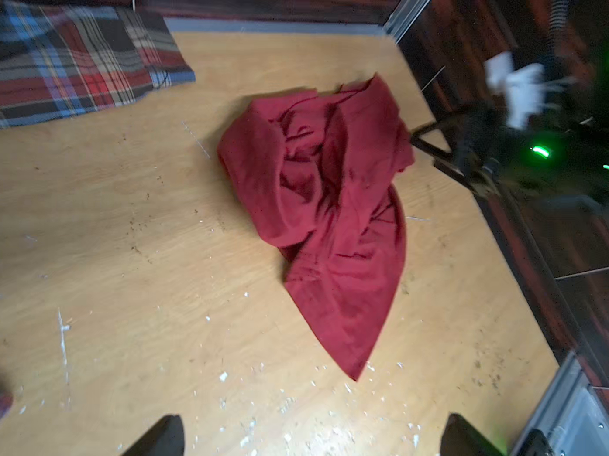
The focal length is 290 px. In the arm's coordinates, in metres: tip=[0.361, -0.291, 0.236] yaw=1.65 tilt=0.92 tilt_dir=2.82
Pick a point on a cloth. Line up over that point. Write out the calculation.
Cloth: at (294, 194)
Going straight down, the gripper lands at: (194, 398)
Error right in the picture ≈ 0.075 m
Error up in the picture ≈ 0.194 m
Picture right, in the arm's axes = (cos(yaw), sin(yaw)) = (cos(1.65), sin(1.65)) = (-0.079, 0.997)
Picture up, in the arm's axes = (-sin(yaw), cos(yaw)) = (-0.997, -0.079)
Move = error right × picture right + error up × picture up = 0.075 × (-0.079, 0.997) + 0.194 × (-0.997, -0.079) = (-0.199, 0.059) m
New position = tip + move = (0.361, -0.291) + (-0.199, 0.059) = (0.162, -0.232) m
Distance to move = √((-0.199)² + 0.059²) = 0.208 m
Lined up already (within 0.02 m)? 0.208 ≥ 0.02, so no
